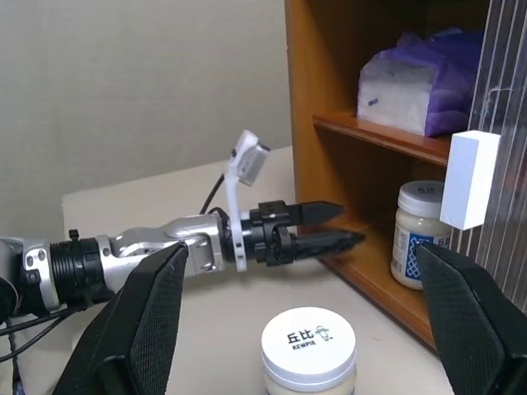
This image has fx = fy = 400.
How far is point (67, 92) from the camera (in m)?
0.921
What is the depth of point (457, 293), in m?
0.086
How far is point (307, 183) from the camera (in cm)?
43.5
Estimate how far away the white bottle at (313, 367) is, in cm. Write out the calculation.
Real size ≈ 5.0 cm
Opposite edges: (264, 369), (354, 367)
Apparent size = √((354 − 264)² + (369 − 367)²) = 90 px
Distance from the camera = focal length × real size ÷ apparent size = 400 × 5.0 ÷ 90 = 22.2 cm
